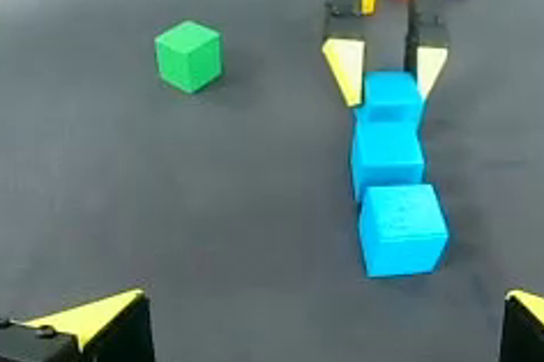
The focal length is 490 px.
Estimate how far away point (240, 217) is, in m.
0.228
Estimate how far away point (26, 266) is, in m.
0.188
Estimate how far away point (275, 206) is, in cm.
23.5
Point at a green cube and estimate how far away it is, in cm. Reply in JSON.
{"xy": [187, 51], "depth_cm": 27.6}
